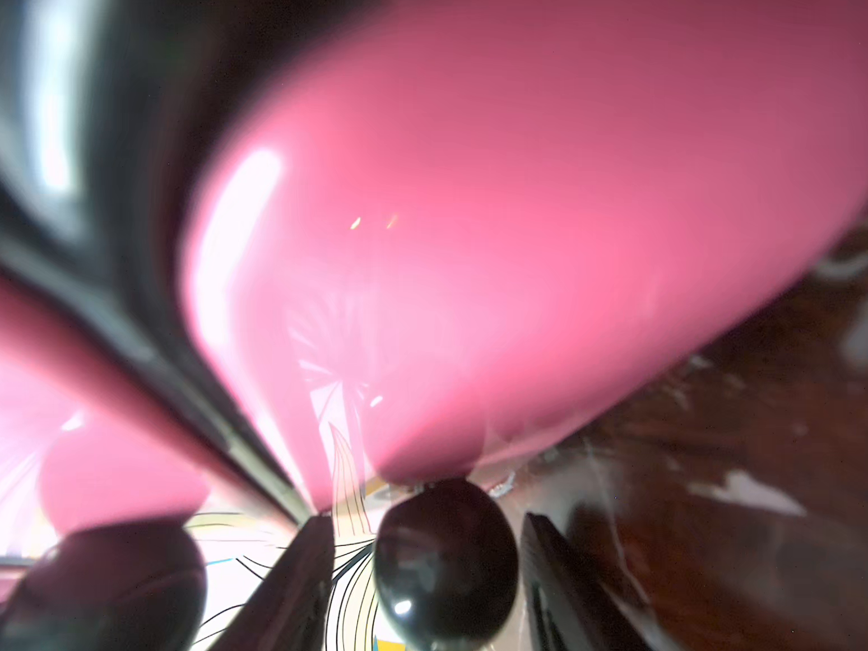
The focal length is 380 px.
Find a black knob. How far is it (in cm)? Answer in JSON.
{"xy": [451, 565], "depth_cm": 7.3}
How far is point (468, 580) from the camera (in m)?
0.072
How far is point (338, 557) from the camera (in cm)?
50.7
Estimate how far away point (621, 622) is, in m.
0.062
